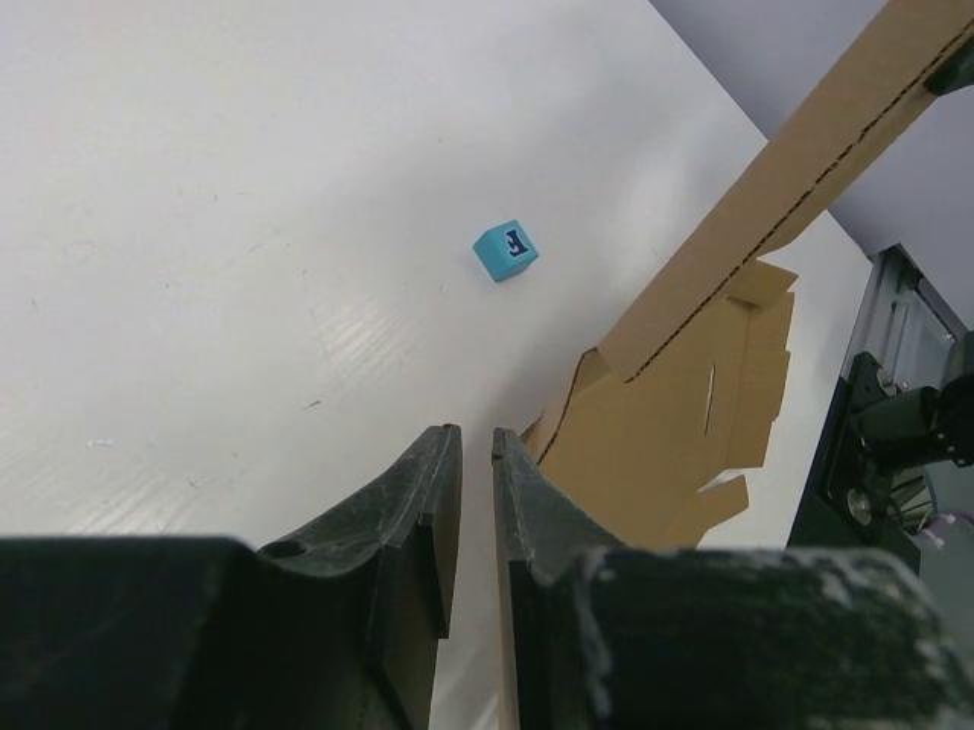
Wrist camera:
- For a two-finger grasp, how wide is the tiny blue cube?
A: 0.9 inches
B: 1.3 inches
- B
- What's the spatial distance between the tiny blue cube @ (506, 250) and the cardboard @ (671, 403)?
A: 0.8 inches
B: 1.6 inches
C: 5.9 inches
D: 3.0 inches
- C
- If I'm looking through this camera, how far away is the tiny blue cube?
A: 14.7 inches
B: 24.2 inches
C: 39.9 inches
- A
